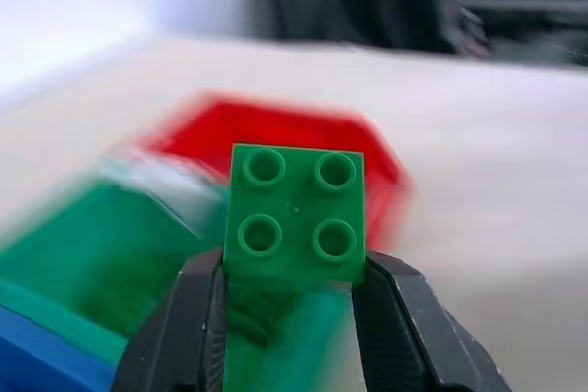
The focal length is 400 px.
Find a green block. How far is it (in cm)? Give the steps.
Position in the image: (294, 220)
Edge pixels: (292, 288), (302, 147)
Size in the image = √((302 − 292)² + (288 − 147)²) = 141 px
Real size ≈ 3.4 cm
Depth = focal length × real size / size in the image = 400 × 3.4 / 141 = 9.6 cm
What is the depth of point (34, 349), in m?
0.164
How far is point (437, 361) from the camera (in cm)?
6.0
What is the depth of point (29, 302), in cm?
17.3
